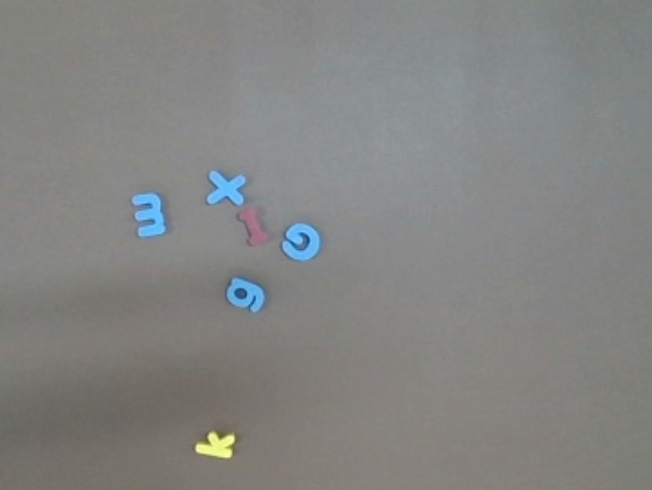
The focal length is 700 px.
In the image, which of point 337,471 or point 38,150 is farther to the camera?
point 337,471

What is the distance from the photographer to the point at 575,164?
619 mm

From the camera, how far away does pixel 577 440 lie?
63.9 centimetres

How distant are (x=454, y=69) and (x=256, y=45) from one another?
16.7 centimetres

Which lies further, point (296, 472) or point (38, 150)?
point (296, 472)

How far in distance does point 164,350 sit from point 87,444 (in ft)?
0.373

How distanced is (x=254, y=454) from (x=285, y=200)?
0.229 m

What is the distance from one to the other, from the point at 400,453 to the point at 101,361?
0.281 meters

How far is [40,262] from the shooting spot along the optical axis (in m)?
0.590

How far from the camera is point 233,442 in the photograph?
61.4 centimetres

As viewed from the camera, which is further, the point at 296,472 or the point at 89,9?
the point at 296,472

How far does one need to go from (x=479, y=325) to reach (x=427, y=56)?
23.4 centimetres

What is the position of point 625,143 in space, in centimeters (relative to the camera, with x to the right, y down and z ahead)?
(25.2, -8.5, 62.1)

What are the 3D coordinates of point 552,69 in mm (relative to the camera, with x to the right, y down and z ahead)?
(187, -146, 612)

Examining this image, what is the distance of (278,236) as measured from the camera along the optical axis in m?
0.604

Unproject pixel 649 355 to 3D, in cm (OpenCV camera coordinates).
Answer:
(28.4, 9.9, 63.8)

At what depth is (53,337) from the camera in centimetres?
59.5

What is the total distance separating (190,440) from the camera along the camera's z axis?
612 millimetres

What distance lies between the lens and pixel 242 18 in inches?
23.17

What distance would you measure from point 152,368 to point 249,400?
91mm

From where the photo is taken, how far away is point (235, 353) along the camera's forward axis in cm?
60.9
